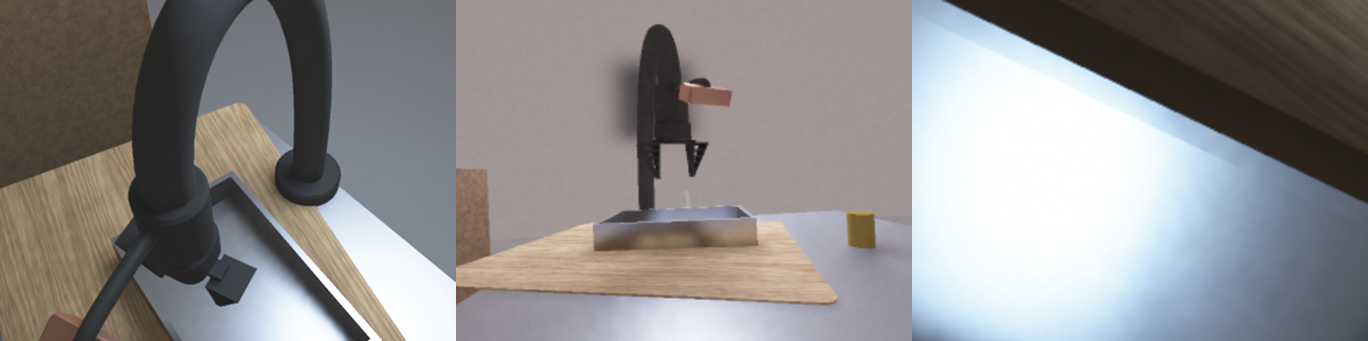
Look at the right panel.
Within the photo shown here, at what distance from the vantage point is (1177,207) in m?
0.257

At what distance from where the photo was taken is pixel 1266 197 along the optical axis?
0.831 feet

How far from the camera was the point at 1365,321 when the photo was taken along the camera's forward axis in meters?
0.280

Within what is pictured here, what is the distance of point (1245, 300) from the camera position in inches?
10.92

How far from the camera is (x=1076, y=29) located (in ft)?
0.687

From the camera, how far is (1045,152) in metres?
0.249
